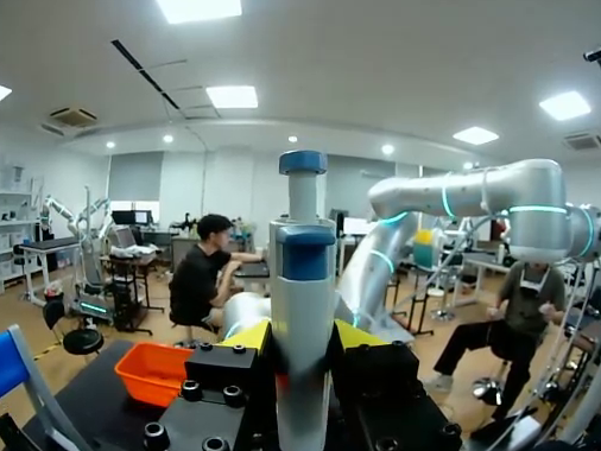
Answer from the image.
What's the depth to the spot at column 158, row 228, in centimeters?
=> roughly 485.4 centimeters
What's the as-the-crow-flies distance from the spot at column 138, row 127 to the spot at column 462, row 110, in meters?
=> roughly 4.783 meters
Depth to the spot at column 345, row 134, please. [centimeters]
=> roughly 400.0 centimeters
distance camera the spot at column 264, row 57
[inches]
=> roughly 78.0 inches
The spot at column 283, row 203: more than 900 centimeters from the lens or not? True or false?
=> false
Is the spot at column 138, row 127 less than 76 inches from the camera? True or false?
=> false
